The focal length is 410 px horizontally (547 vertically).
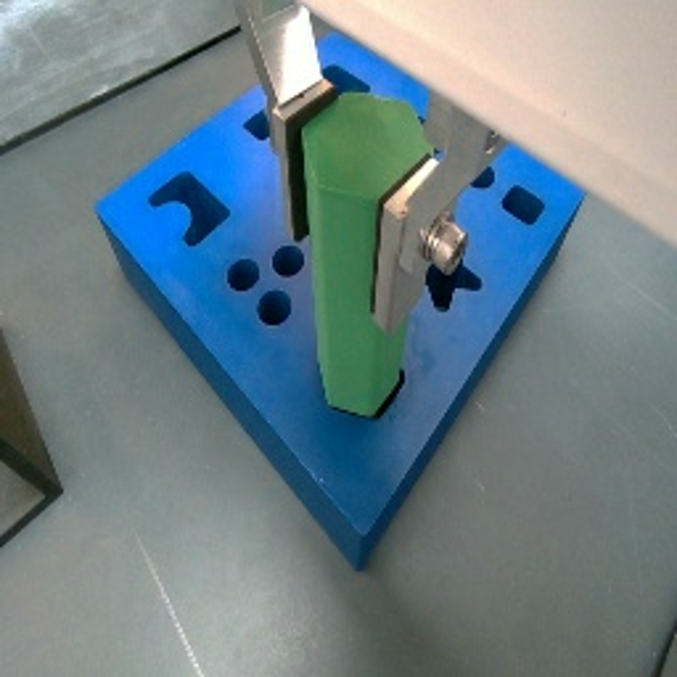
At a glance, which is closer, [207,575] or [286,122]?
[286,122]

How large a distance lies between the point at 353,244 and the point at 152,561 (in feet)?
0.569

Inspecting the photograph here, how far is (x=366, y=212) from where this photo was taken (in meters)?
0.118

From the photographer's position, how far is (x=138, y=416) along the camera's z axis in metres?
0.252

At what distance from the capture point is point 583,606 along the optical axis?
0.204m

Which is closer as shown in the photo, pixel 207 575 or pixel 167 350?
pixel 207 575

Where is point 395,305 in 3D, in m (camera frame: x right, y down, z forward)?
(0.020, -0.008, 0.130)

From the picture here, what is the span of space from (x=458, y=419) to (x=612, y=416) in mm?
94

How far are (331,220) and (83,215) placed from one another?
0.293 meters

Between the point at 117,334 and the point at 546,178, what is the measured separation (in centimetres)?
29.8

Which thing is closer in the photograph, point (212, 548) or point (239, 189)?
point (212, 548)

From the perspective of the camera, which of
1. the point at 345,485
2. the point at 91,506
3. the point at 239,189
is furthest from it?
the point at 239,189

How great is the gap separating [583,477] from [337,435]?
0.149 metres

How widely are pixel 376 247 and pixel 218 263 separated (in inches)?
5.47

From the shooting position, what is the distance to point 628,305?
0.940ft

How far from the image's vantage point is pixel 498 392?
258mm

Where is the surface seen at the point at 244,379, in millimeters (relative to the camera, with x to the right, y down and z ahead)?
(-43, 15, 206)

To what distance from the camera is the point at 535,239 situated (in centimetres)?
24.6

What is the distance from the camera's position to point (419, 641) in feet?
0.652

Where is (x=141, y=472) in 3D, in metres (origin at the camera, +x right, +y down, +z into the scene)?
(-0.109, 0.058, 0.237)

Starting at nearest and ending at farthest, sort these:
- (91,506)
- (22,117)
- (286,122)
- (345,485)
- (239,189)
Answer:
1. (286,122)
2. (345,485)
3. (91,506)
4. (239,189)
5. (22,117)

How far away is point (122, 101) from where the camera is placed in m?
0.402

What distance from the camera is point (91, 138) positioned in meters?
0.376
